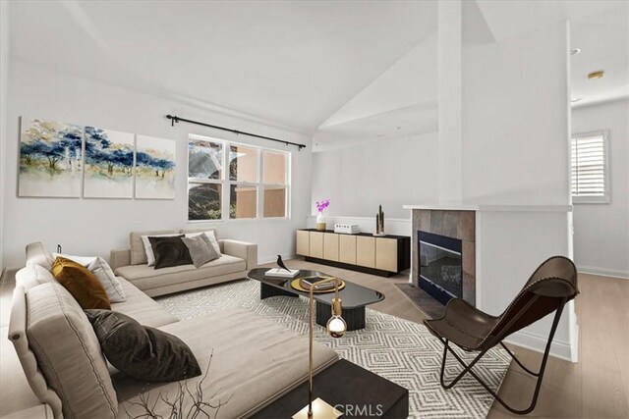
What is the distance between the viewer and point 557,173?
2459 mm

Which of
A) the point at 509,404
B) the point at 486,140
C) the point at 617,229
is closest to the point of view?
the point at 509,404

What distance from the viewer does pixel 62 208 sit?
3.36 m

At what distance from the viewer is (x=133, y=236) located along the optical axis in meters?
3.66

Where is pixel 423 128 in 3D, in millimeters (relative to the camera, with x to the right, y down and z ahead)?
(1976, -1484, 5297)

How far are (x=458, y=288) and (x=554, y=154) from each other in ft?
4.77

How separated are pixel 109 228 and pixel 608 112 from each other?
25.0 ft

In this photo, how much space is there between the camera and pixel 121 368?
1109mm

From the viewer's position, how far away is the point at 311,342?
0.98m

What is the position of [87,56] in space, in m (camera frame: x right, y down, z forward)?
(-2.51, -1.70, 3.22)

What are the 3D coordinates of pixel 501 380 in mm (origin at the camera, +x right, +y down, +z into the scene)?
(1215, 1110, 1889)

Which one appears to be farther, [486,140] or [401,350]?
[486,140]

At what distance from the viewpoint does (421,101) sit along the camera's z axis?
13.6 feet

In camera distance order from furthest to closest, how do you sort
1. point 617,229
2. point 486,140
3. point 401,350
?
point 617,229
point 486,140
point 401,350

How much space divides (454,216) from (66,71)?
4.55m

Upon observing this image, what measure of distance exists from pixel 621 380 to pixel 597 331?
90 cm

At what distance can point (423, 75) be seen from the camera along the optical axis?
422 cm

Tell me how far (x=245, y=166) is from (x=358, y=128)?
2.21 m

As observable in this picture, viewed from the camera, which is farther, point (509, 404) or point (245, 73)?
point (245, 73)

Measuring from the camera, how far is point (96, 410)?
0.95 meters

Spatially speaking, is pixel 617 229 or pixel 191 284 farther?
pixel 617 229

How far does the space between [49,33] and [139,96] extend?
1058 mm

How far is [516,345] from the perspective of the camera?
92.1 inches
